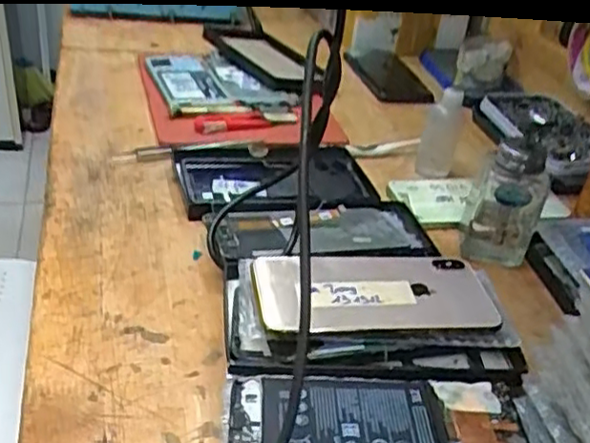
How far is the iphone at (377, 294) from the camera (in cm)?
44.6
